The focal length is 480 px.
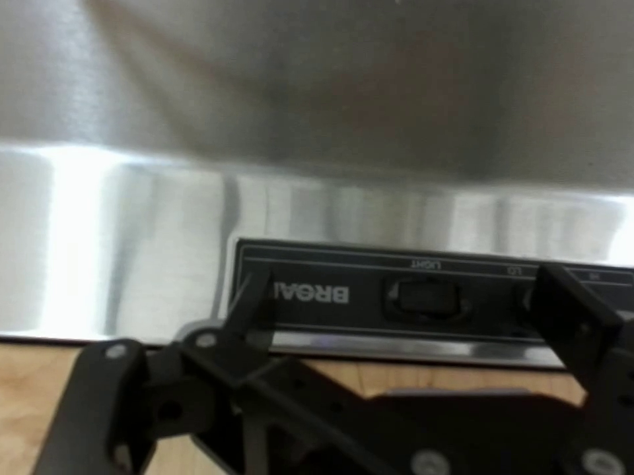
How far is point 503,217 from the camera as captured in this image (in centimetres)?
17.7

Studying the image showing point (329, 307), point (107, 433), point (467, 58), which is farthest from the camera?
point (329, 307)

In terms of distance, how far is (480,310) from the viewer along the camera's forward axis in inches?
6.54

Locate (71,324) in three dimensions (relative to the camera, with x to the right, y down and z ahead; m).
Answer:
(-0.077, 0.027, 0.152)

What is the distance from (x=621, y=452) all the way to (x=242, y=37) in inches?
4.97

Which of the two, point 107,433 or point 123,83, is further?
point 123,83

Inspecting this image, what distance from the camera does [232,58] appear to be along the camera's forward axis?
14.0 centimetres

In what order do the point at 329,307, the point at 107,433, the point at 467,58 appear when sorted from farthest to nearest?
the point at 329,307
the point at 467,58
the point at 107,433

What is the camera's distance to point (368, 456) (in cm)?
7.1

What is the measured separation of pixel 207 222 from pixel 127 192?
0.029 metres

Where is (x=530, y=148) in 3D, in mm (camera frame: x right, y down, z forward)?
(72, -30, 165)

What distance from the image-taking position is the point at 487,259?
17.2cm

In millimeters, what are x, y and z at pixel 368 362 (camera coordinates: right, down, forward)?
(17, 41, 161)

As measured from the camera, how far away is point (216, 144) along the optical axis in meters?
0.165

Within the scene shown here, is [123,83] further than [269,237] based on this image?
No

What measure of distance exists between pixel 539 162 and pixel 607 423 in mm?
112

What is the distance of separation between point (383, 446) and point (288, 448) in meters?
0.035

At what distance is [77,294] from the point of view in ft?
0.508

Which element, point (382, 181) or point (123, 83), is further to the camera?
point (382, 181)

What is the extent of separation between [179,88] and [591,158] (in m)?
0.139

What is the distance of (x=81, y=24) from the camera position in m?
0.132

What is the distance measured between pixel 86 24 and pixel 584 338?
16.0 centimetres

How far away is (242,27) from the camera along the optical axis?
0.132 metres
